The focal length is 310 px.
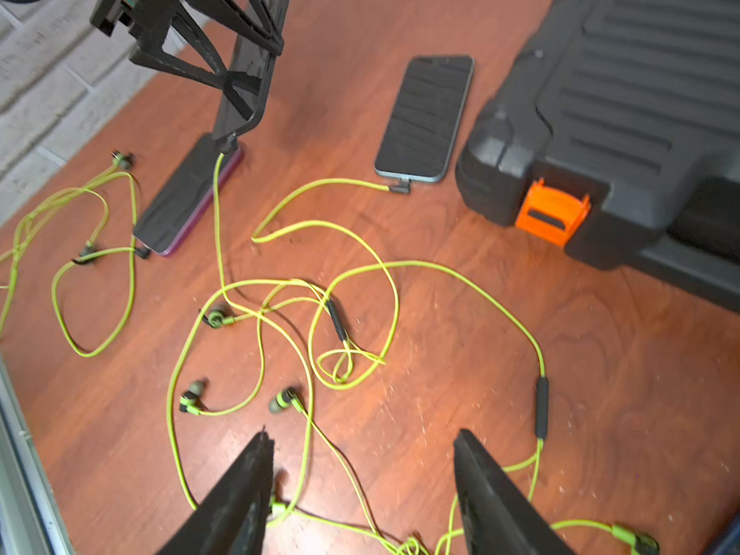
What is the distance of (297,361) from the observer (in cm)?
25.7

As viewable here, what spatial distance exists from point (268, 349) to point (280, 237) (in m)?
0.101

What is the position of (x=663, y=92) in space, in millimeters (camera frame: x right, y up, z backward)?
(172, 101, -184)

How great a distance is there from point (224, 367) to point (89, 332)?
0.169 meters

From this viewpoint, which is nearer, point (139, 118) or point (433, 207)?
point (433, 207)

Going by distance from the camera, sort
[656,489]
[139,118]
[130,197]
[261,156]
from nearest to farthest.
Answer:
[656,489], [261,156], [130,197], [139,118]

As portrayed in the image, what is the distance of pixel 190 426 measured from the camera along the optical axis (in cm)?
25.8

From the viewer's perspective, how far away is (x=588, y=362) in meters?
0.213

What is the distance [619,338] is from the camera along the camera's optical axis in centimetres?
21.4

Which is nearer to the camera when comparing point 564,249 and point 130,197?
point 564,249

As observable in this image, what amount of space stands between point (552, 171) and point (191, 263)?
32.4cm

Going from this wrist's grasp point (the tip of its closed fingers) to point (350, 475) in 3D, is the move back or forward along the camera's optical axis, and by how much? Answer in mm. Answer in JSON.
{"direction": "forward", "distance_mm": 124}

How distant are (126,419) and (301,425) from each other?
0.166 meters

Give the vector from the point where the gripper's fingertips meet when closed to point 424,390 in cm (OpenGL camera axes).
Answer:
(4.0, -2.7, -13.3)

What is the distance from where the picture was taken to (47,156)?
0.461 metres

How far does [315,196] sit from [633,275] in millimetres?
268

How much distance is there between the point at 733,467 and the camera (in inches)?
7.15

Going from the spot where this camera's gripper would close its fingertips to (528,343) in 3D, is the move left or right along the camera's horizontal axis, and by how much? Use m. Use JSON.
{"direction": "right", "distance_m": 0.114}

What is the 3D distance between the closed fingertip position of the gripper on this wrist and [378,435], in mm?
142

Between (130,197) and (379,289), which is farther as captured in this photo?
(130,197)

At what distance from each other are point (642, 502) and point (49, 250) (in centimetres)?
59.7

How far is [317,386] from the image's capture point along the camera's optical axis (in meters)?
0.246

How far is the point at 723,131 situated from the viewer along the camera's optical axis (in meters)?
0.169

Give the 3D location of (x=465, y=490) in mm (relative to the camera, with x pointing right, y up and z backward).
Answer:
(27, -56, -88)

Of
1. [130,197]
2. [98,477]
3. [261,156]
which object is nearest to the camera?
[98,477]

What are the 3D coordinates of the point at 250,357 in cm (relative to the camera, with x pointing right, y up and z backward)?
(-10.3, -6.4, -26.7)

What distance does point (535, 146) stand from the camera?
0.626 feet
